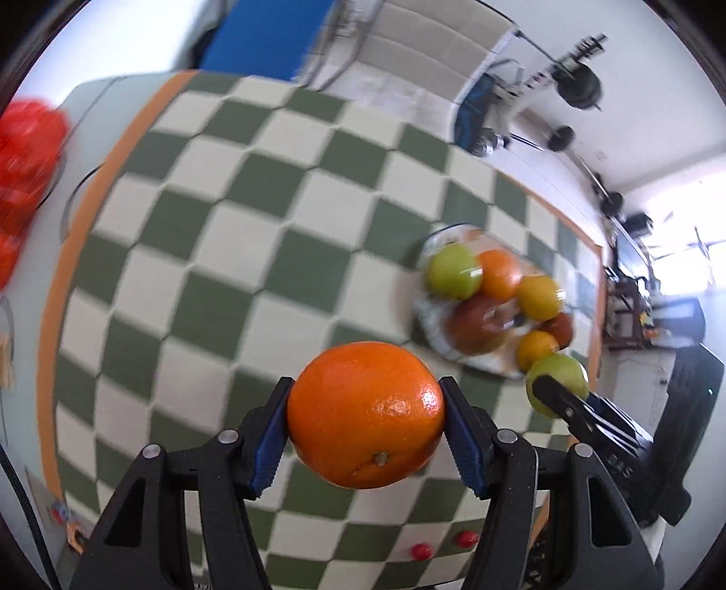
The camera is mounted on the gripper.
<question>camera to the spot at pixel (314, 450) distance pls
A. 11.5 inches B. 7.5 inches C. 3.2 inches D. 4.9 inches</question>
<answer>C</answer>
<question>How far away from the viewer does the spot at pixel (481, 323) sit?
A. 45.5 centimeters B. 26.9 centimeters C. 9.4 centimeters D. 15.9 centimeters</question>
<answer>B</answer>
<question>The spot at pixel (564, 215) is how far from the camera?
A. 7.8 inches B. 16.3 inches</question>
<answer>B</answer>
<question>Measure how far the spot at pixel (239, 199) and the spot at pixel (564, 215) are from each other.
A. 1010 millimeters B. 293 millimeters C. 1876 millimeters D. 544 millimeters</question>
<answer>D</answer>
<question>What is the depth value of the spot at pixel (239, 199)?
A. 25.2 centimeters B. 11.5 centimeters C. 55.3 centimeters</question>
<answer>A</answer>
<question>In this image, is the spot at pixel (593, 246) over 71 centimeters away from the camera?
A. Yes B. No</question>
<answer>B</answer>
